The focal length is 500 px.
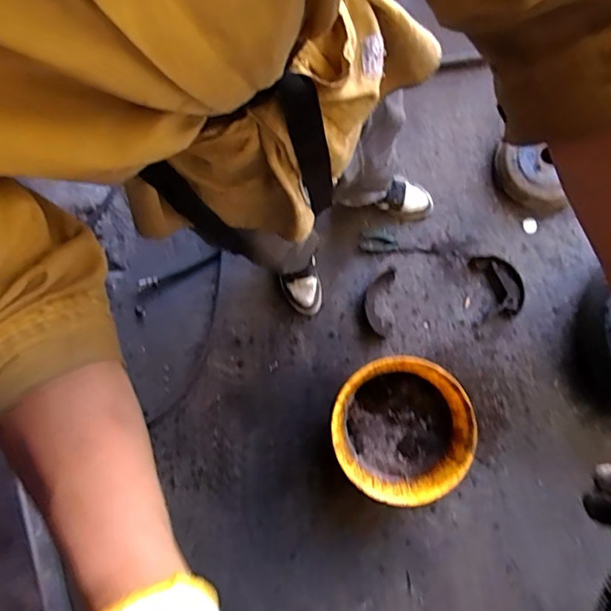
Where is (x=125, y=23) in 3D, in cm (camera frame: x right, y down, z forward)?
(-7.9, -12.4, 21.8)

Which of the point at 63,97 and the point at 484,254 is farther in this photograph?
the point at 484,254

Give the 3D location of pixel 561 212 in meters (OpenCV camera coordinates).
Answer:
(0.728, -0.265, 1.411)

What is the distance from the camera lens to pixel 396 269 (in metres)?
1.40

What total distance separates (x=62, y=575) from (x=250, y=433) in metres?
0.67

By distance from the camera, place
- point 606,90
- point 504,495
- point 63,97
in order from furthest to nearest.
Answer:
point 504,495 → point 63,97 → point 606,90

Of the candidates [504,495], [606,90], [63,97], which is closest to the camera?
[606,90]

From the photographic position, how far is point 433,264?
4.607ft

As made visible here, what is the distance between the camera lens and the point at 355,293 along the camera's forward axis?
141.1 centimetres

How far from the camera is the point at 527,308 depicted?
1393 millimetres

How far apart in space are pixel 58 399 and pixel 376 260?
1203 mm

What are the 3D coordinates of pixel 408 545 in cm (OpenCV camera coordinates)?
(27.8, 64.8, 133.7)

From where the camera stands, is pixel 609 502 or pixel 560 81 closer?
pixel 560 81

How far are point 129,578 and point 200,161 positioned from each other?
1.168 feet

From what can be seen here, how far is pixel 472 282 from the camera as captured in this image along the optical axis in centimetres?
140.6

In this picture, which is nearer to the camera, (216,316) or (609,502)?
(609,502)

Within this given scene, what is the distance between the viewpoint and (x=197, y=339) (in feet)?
4.62

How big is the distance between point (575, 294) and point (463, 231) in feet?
1.16

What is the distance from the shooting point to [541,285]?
55.14 inches

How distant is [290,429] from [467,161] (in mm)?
922

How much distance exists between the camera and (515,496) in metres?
1.32

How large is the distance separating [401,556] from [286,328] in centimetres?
69.1

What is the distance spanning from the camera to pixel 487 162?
1436mm
